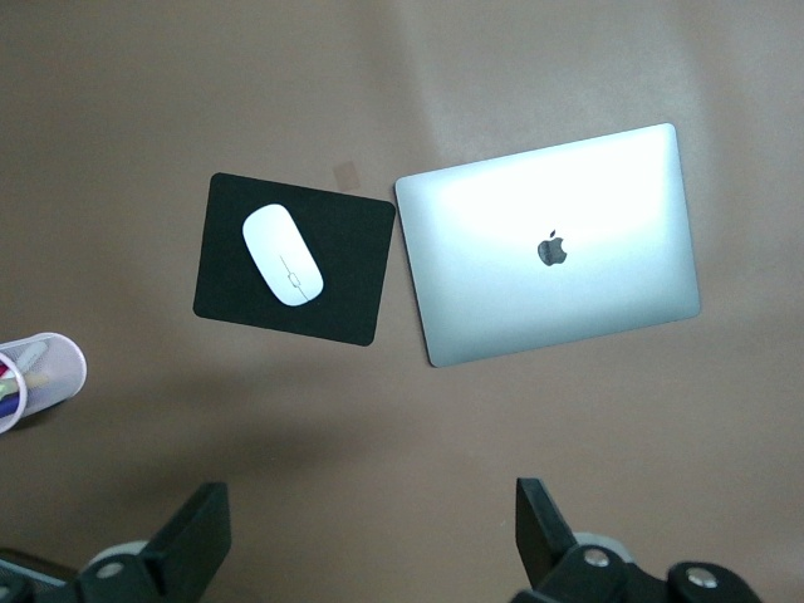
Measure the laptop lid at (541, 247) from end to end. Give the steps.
Actual size ≈ 30.1 cm
Opposite edges: (413, 273), (687, 218)
Size in the image = √((687 - 413)² + (273 - 218)²) = 279 px
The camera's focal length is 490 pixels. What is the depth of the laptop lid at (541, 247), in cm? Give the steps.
Distance from the camera = focal length · actual size / size in the image = 490 · 30.1 / 279 = 52.9 cm
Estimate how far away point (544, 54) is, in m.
0.51
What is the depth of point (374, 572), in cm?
57.9
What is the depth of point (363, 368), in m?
0.55
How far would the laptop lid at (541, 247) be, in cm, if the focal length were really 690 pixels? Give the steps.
Distance from the camera = focal length · actual size / size in the image = 690 · 30.1 / 279 = 74.4 cm
